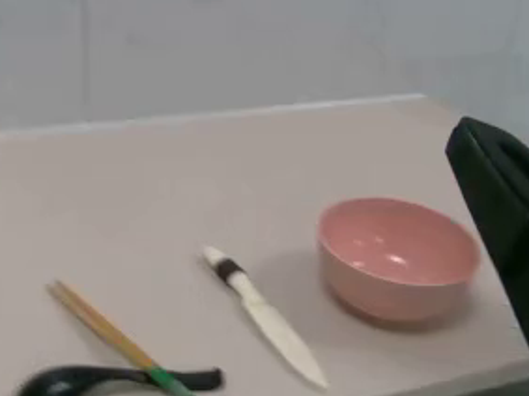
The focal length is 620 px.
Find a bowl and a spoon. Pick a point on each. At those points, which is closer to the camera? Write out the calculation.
Bowl: at (399, 254), depth ≈ 63.1 cm
Spoon: at (58, 385), depth ≈ 46.7 cm
Depths: 46.7 < 63.1
Closer: spoon
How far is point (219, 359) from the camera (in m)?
0.53
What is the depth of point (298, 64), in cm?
102.5
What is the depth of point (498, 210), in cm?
11.1
